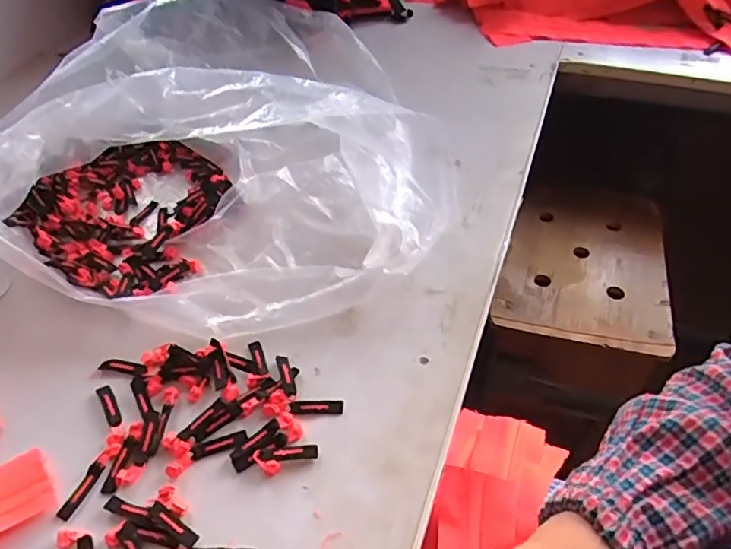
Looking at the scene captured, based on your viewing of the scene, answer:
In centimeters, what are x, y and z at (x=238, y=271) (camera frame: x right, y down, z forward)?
(-13.6, -0.3, 59.5)

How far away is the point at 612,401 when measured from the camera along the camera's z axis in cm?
83.3

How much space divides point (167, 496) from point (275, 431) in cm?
9.5

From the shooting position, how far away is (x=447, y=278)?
0.596m

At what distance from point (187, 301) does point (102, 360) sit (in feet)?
0.313

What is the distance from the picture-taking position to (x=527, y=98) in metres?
0.868

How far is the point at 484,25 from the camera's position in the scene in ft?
3.326

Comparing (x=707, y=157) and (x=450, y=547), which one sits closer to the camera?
(x=450, y=547)

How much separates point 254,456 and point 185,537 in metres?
0.075

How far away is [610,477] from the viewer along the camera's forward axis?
11.32 inches

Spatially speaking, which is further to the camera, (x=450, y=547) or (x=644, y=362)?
(x=644, y=362)

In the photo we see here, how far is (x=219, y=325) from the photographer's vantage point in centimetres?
55.3

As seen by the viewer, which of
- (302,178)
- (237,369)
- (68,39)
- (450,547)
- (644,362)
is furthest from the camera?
(68,39)

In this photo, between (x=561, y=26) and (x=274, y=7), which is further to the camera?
(x=561, y=26)

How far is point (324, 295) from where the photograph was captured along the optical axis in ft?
1.821

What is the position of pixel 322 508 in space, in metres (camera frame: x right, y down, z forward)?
(-0.034, 0.183, 0.438)

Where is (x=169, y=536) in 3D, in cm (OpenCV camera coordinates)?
(-14.8, 19.7, 42.3)

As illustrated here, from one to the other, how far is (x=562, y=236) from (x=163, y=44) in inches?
26.81

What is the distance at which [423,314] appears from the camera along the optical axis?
1.848 ft

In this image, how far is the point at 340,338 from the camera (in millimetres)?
547

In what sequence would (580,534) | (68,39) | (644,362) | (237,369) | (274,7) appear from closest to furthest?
1. (580,534)
2. (237,369)
3. (644,362)
4. (274,7)
5. (68,39)

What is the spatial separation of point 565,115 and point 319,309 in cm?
68.1

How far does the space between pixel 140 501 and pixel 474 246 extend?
41.3 cm
